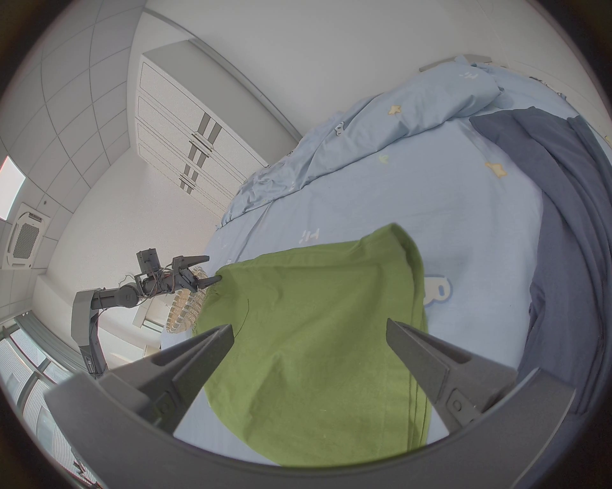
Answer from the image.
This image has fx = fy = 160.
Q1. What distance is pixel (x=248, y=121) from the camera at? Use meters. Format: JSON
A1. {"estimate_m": 1.091}

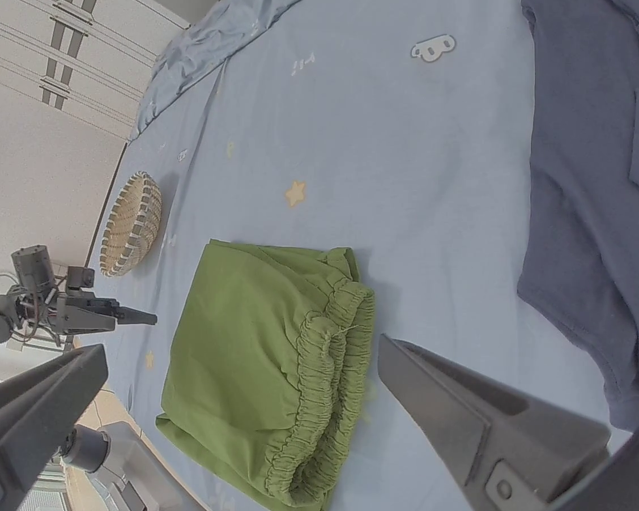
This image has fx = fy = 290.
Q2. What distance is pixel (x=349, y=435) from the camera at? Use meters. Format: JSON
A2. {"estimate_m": 0.233}

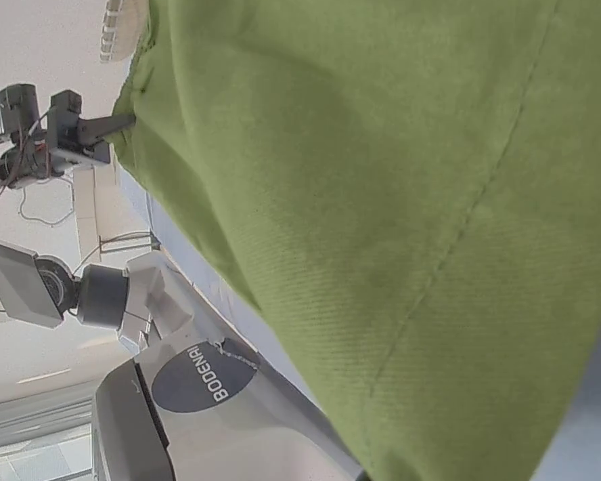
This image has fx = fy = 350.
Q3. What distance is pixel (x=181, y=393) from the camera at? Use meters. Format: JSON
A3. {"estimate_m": 0.221}

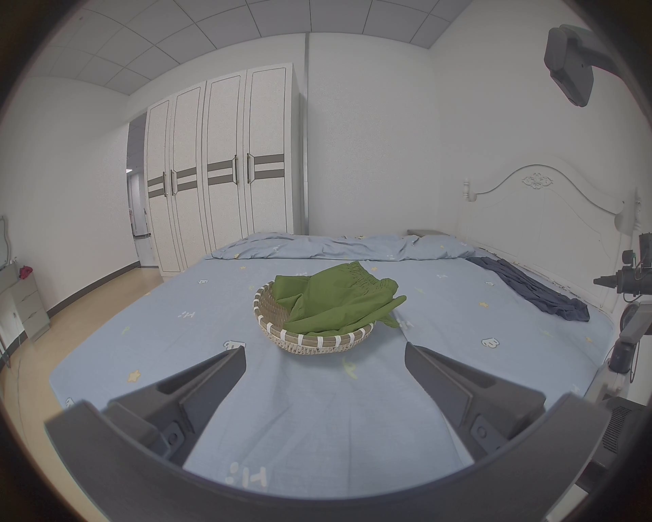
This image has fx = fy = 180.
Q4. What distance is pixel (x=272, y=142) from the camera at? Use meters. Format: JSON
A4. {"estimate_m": 1.180}

